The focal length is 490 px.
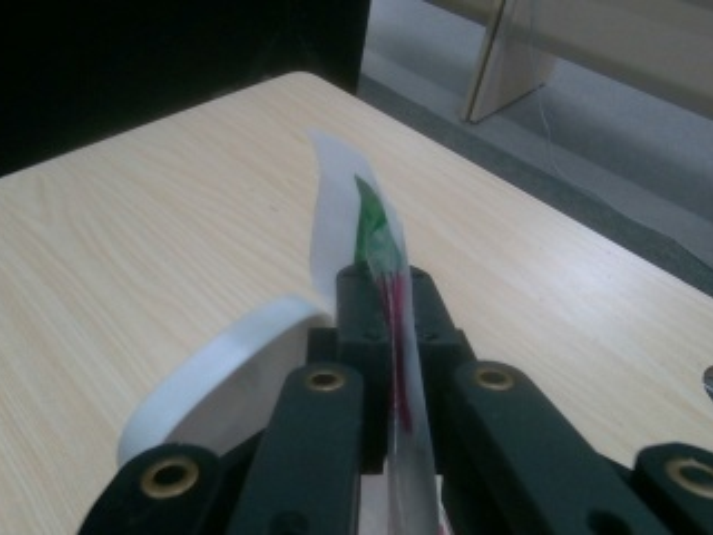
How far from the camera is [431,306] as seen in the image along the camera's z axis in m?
0.09

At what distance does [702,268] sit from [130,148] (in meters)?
1.56

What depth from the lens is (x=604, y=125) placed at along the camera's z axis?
6.283 feet

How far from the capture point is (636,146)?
183.8 centimetres

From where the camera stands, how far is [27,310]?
326 mm

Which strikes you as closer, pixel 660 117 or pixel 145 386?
pixel 145 386

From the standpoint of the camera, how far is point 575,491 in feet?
0.17

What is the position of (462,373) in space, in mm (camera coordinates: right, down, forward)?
(15, 15, 72)

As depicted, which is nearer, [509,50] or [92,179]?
[92,179]

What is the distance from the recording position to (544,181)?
5.321 feet

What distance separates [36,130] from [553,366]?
2.984 feet

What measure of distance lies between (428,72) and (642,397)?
194.4 centimetres

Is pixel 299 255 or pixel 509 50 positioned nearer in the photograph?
pixel 299 255

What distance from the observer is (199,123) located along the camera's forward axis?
500 millimetres

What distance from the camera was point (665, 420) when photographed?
0.33 meters

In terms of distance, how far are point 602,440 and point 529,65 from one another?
1.82 meters

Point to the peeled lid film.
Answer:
(368, 239)

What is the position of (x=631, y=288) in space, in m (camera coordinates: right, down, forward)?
(0.226, 0.018, 0.409)
